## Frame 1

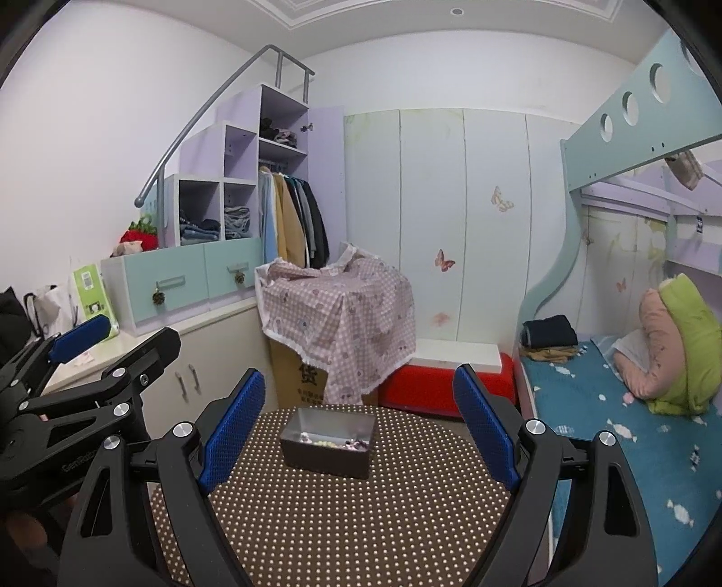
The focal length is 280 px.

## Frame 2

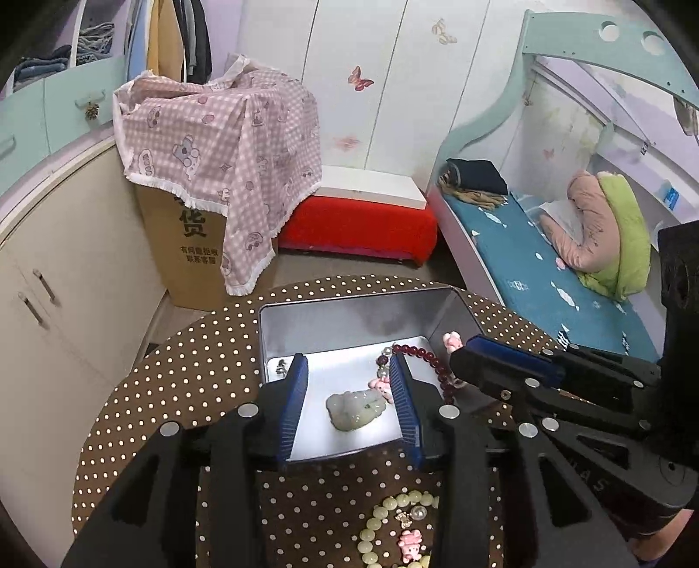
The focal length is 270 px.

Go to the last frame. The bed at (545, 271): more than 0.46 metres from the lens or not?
yes
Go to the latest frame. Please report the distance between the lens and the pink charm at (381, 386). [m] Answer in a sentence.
The z-distance from the camera to the pink charm at (381, 386) is 0.20 metres.
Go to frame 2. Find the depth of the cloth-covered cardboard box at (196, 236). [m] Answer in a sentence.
The distance from the camera to the cloth-covered cardboard box at (196, 236) is 0.80 metres.
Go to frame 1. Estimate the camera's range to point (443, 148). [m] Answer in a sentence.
Point (443, 148) has a depth from the camera of 1.45 metres.
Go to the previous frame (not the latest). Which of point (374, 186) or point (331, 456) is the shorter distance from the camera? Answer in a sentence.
Checking point (374, 186) against point (331, 456), the one with less depth is point (331, 456).
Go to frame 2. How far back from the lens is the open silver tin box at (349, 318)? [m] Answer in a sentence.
The distance between the lens and the open silver tin box at (349, 318) is 0.19 metres.
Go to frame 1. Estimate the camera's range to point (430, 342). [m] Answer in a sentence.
Measured from the camera, point (430, 342) is 1.71 metres away.
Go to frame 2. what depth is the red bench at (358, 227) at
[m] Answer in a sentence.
The red bench at (358, 227) appears at a camera distance of 1.26 metres.
